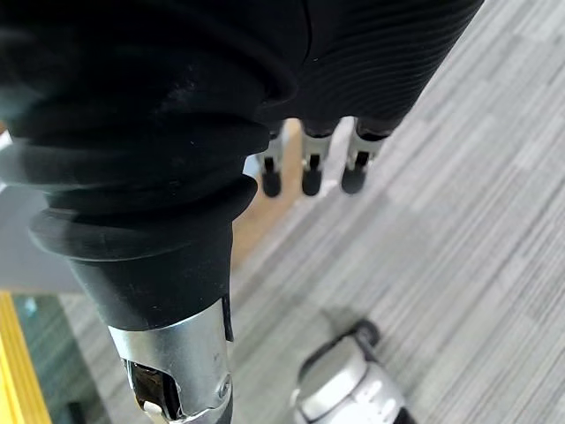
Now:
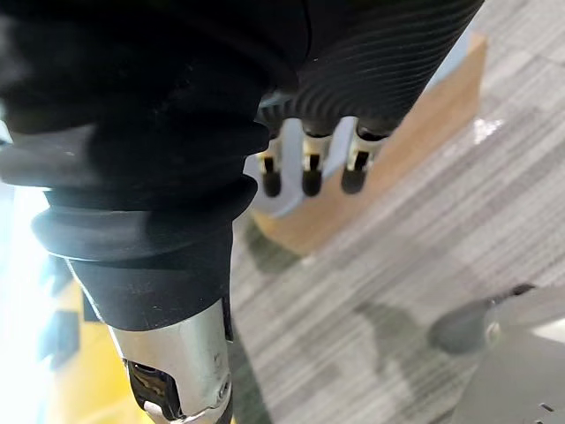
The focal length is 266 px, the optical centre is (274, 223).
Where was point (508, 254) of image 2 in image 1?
[349, 295]
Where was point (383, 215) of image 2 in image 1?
[254, 269]
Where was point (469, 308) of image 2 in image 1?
[326, 348]
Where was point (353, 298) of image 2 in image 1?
[233, 357]
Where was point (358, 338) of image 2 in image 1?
[240, 399]
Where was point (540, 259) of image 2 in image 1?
[370, 296]
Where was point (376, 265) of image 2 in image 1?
[251, 320]
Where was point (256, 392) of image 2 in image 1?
out of view
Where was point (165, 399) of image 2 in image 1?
on the gripper
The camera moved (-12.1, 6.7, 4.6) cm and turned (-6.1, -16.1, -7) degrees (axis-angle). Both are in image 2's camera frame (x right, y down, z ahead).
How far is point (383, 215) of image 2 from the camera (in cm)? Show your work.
Same point in image 1: (254, 269)
Lens distortion: small
Without the rotation = (254, 269) rotated by (6.1, 16.1, 7) degrees = (325, 242)
Shift in x = 325 - 383 = -58 px
Pixels from centre = 325 - 274 = 51 px
Depth = (focal length * move right - pixels from centre * move ahead) / shift = (266 * (-12.1) - 51 * 4.6) / (-58) = (-3218.6 - 234.6) / (-58) = -3453.2 / (-58) = 59.5 cm
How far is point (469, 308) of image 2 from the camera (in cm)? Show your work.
Same point in image 1: (326, 348)
Lens distortion: small
Without the rotation = (326, 348) rotated by (6.1, 16.1, 7) degrees = (390, 335)
Shift in x = 390 - 469 = -79 px
Pixels from centre = 390 - 274 = 116 px
Depth = (focal length * move right - pixels from centre * move ahead) / shift = (266 * (-12.1) - 116 * 4.6) / (-79) = (-3218.6 - 533.6) / (-79) = -3752.2 / (-79) = 47.5 cm
